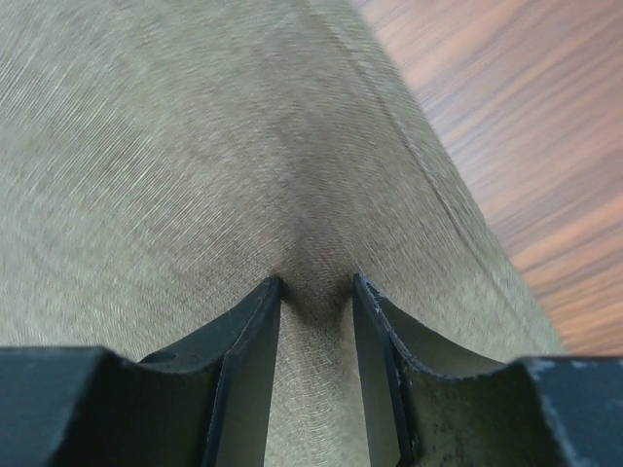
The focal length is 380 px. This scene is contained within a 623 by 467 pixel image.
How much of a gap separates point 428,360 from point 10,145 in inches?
5.94

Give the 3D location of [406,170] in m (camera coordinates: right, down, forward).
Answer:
(0.032, -0.025, 0.139)

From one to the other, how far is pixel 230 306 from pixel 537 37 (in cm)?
14.7

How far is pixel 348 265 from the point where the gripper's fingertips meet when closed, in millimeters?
15

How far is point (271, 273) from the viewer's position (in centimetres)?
15.1

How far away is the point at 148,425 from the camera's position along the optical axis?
4.5cm

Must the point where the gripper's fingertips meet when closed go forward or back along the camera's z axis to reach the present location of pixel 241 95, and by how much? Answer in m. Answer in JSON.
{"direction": "back", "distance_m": 0.021}

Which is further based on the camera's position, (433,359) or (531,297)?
(531,297)

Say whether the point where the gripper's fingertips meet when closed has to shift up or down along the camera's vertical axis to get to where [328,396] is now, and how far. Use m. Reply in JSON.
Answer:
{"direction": "down", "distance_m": 0.052}

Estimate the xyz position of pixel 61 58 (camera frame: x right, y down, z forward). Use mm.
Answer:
(-83, -58, 122)

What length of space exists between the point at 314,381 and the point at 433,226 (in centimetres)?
8.4

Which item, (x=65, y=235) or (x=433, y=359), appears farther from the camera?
(x=65, y=235)

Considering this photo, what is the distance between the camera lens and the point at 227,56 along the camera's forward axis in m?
0.124

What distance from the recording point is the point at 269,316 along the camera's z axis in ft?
0.385

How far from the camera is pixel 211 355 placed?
74mm

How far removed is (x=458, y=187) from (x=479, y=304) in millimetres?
51

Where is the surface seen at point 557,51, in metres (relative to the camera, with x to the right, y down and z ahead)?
(0.080, -0.064, 0.127)

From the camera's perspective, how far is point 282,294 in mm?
154

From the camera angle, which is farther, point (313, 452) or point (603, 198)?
point (313, 452)

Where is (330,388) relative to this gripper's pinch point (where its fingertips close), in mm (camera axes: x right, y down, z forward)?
(6, 48, 20)

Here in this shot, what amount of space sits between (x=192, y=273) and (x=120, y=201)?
0.037 meters

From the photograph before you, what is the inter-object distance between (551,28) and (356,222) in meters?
0.091

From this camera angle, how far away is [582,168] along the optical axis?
0.464 feet

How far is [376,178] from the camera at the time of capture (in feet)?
0.457

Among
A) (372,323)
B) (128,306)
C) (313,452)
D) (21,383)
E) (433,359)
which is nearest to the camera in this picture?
(21,383)

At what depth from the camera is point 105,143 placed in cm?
13.1

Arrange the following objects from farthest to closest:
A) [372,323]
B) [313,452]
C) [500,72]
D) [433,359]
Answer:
[313,452], [500,72], [372,323], [433,359]
